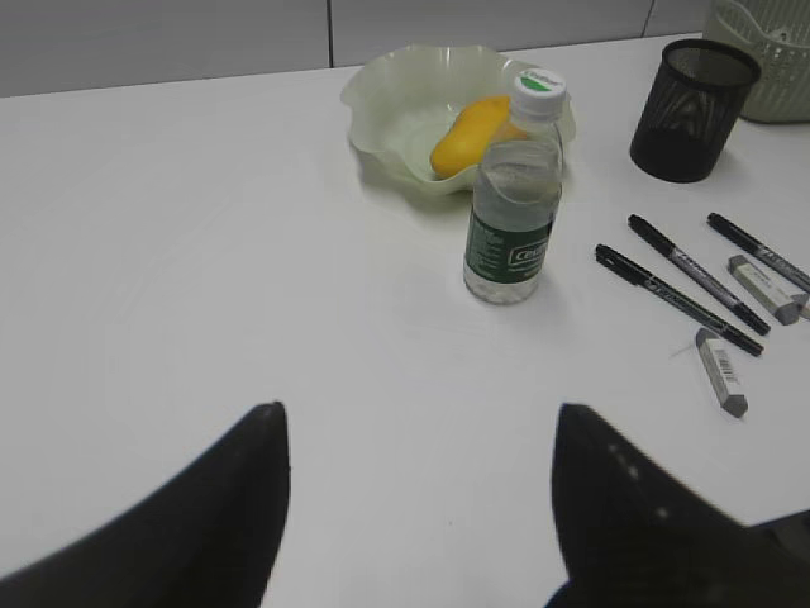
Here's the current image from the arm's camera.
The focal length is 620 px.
To reach the bottle at (x=513, y=215), the hand has to go right.
The remaining forward travel before the fingers are even with the bottle at (x=513, y=215) is 293 millimetres.
